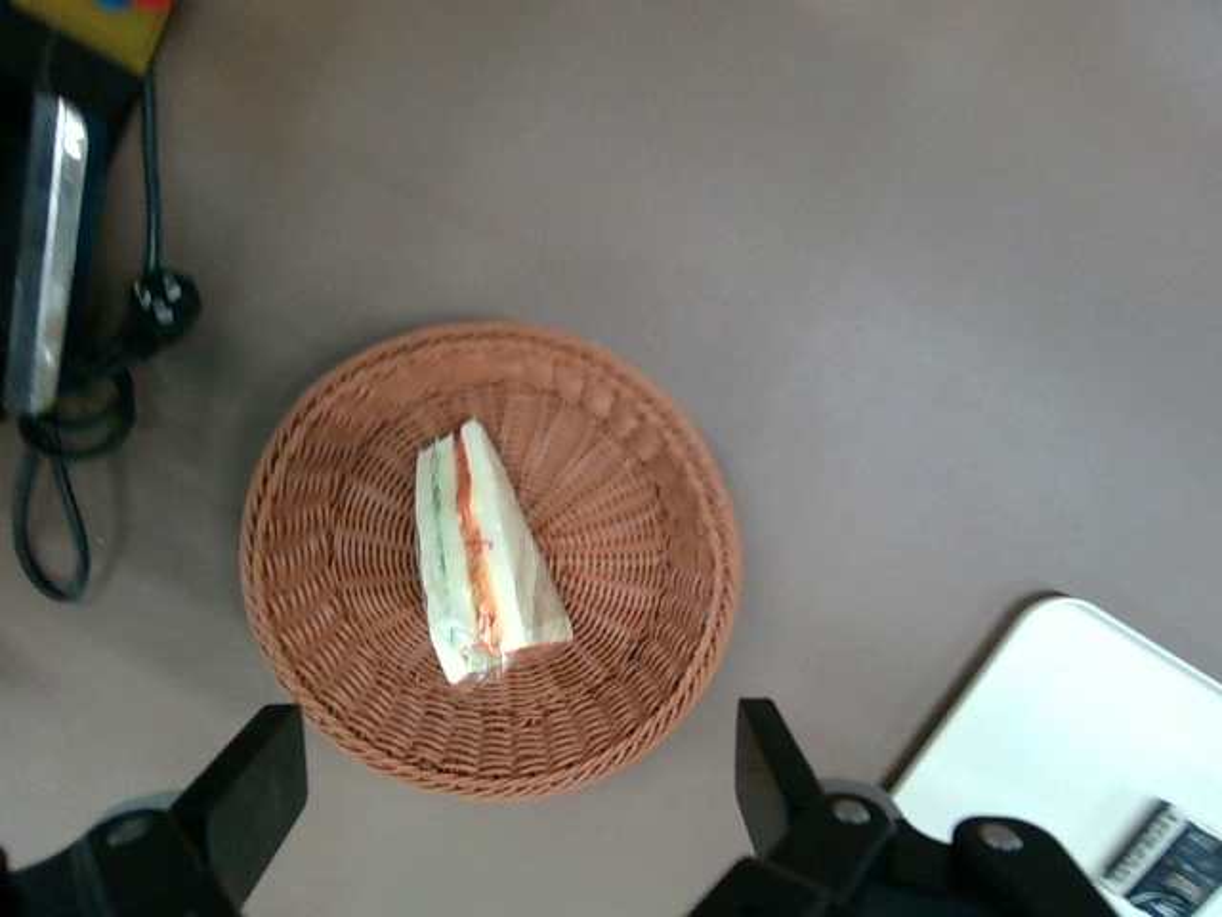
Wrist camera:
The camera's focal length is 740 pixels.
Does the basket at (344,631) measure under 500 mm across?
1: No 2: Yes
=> 2: Yes
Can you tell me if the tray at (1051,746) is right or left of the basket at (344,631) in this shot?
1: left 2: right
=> 2: right
